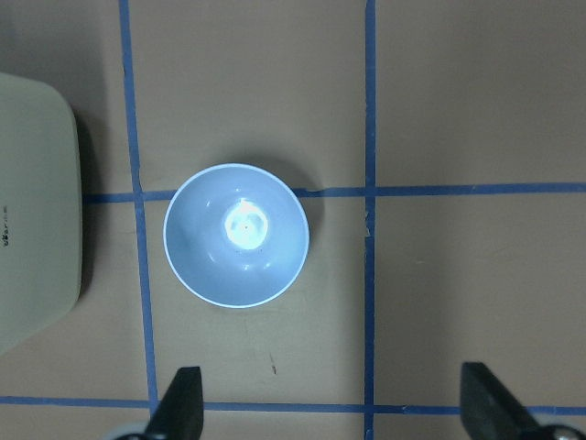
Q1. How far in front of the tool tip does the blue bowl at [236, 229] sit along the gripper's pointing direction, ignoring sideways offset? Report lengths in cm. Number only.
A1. 28.1

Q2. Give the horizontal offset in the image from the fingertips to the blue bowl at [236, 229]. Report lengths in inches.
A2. 3.0 left

